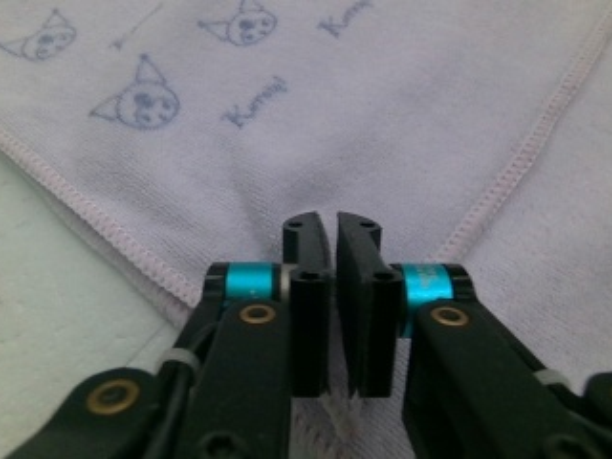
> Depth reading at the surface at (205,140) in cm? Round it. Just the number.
12
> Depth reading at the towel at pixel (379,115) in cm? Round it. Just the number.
14
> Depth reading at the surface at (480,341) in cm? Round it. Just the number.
7
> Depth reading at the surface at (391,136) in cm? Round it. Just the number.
13
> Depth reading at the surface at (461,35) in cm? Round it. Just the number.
17
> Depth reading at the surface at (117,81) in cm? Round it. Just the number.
13
